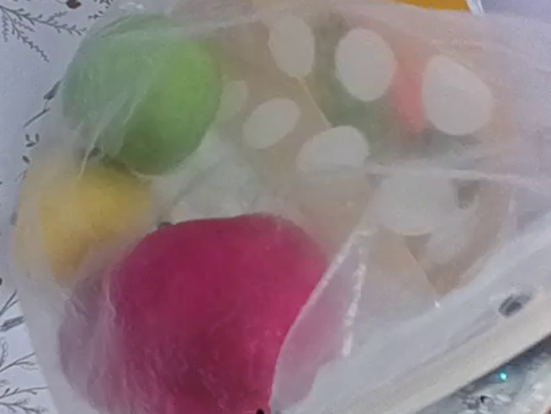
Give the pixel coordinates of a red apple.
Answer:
(193, 322)

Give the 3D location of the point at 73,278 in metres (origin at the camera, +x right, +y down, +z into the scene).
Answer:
(-0.082, 0.029, 0.169)

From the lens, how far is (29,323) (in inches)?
9.62

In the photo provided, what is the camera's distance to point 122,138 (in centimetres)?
16.6

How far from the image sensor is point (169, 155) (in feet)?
0.56

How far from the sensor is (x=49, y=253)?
0.571ft

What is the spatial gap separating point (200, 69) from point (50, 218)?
0.290 ft

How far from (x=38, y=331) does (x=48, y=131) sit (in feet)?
0.41

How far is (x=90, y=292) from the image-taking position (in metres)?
0.16

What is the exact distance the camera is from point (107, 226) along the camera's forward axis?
0.17 metres

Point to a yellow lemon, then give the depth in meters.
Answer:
[74,212], 0.171 meters

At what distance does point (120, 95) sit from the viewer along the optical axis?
0.544 ft

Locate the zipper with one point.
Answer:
(484, 348)

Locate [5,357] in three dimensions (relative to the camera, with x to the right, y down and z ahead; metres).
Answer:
(-0.167, 0.094, 0.236)

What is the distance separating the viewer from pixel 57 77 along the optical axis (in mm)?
253
